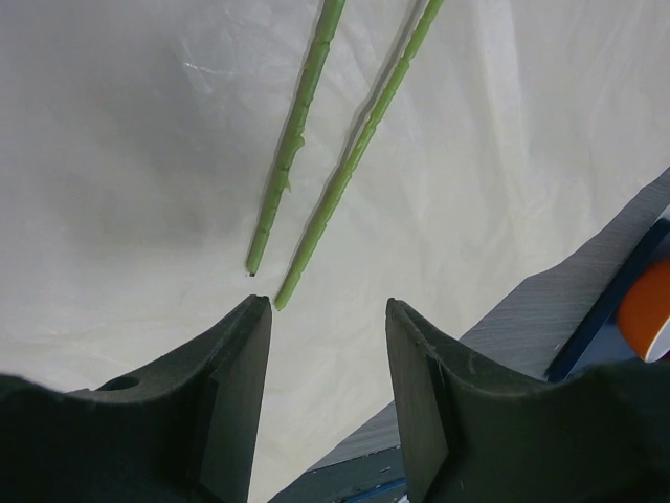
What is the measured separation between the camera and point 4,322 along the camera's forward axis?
0.144 m

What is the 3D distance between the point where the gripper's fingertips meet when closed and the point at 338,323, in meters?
0.087

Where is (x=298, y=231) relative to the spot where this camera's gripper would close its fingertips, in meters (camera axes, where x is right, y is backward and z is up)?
(-0.013, -0.037, 0.028)

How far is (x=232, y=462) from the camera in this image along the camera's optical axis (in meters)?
0.093

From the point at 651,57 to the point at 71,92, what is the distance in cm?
30.9

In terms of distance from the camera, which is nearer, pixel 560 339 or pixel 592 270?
pixel 592 270

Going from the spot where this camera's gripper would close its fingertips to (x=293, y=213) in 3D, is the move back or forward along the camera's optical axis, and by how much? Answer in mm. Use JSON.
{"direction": "forward", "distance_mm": 31}

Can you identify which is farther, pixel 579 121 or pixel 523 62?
pixel 579 121

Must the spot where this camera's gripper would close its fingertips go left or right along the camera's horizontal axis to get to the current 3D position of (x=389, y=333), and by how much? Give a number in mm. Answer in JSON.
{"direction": "right", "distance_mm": 21}

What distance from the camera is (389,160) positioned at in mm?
191

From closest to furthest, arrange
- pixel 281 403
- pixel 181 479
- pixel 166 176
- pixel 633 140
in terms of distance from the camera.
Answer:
pixel 181 479
pixel 166 176
pixel 281 403
pixel 633 140

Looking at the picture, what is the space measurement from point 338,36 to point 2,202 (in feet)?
0.408

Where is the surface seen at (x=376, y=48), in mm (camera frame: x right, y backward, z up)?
(16, -159, 80)

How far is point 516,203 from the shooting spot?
25.9cm

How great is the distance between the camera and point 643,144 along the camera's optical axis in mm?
299

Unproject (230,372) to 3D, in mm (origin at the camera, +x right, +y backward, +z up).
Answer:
(-23, -89, -26)

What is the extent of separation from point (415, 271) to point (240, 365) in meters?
0.162

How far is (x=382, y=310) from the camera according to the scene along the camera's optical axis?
0.247 metres

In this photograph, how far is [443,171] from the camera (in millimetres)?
212

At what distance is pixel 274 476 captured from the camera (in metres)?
0.285

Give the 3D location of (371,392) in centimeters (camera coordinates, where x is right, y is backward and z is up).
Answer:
(2.5, -28.9, -9.8)

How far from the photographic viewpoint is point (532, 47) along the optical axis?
198 millimetres

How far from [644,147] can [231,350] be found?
1.129 feet

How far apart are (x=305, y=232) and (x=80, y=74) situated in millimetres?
102

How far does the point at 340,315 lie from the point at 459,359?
0.147 metres

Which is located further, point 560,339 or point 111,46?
point 560,339

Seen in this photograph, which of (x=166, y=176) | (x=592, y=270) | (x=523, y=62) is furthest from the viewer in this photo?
(x=592, y=270)
